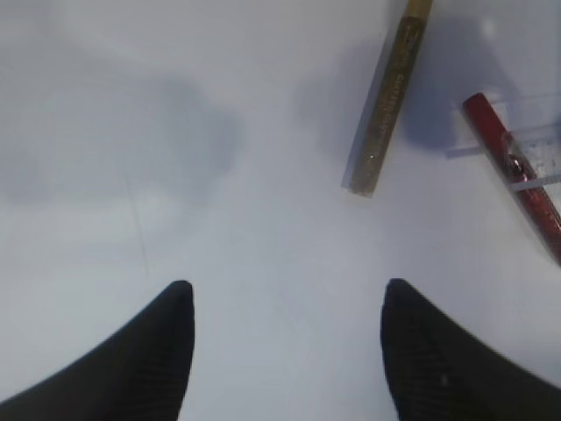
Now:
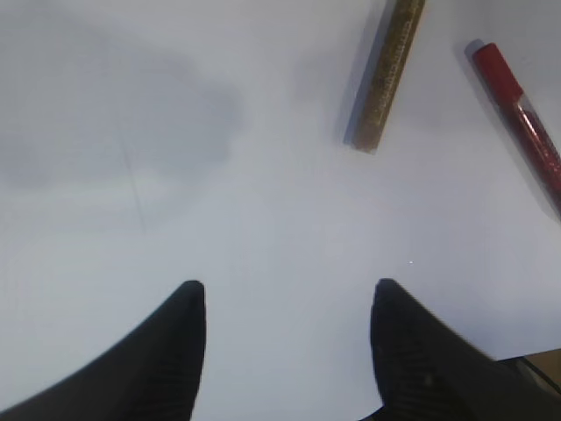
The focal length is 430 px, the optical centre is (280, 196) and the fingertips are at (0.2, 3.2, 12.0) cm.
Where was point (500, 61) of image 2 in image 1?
[488, 111]
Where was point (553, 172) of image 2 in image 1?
[545, 214]
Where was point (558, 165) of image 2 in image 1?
[549, 208]
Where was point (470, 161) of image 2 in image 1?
[465, 207]
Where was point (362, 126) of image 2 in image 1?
[359, 171]
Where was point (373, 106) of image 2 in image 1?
[369, 153]
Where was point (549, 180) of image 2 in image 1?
[541, 222]
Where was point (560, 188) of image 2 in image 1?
[552, 229]
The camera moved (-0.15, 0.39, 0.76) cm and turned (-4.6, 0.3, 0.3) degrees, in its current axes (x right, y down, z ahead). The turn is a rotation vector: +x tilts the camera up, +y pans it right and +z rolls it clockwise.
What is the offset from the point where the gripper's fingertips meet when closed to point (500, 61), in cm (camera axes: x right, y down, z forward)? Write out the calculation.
In image 1: (488, 111)
Lens distortion: small, but the shift is too small to rely on once the turn is undone
Depth by eye: about 22.8 cm
Right of the camera: about 11.5 cm
Down from the camera: about -7.0 cm
Offset = (right, down, depth) - fingertips = (11.5, -7.0, 22.8) - (0.2, 3.2, 12.0) = (11.3, -10.2, 10.8) cm
Between the fingers? no
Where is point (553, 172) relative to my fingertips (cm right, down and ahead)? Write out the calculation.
In image 1: (545, 214)
Lens distortion: small
Corrected for the turn = (545, 214) rotated by (4.6, -0.3, -0.3) degrees = (542, 178)
Parallax in x = 542 - 553 = -11 px
Pixels from centre = 542 - 280 = 262 px
Depth = (focal length * move right - pixels from centre * move ahead) / parallax = (430 * (-0.15) - 262 * 0.76) / (-11) = (-64.5 - 199.12) / (-11) = -263.62 / (-11) = 24.0 cm
Right of the camera: about 15.0 cm
Down from the camera: about -1.3 cm
Offset = (right, down, depth) - fingertips = (15.0, -1.3, 24.0) - (0.2, 3.2, 12.0) = (14.8, -4.5, 12.0) cm
Between the fingers? no
